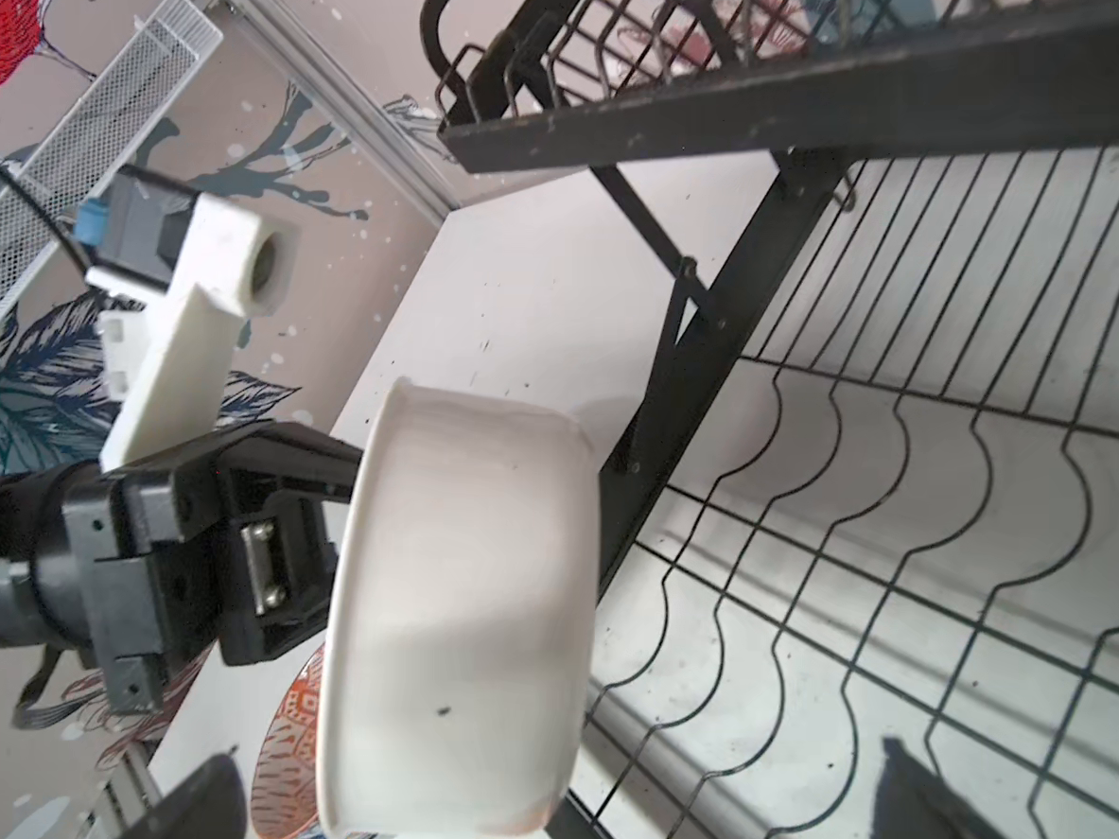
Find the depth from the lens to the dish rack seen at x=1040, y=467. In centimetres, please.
26.8 centimetres.
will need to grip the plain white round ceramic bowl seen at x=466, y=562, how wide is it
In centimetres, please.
5.2 centimetres.
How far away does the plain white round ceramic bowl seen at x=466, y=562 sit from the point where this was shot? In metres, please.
0.129 metres.
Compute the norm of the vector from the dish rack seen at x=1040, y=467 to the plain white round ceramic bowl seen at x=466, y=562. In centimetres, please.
26.1 centimetres.
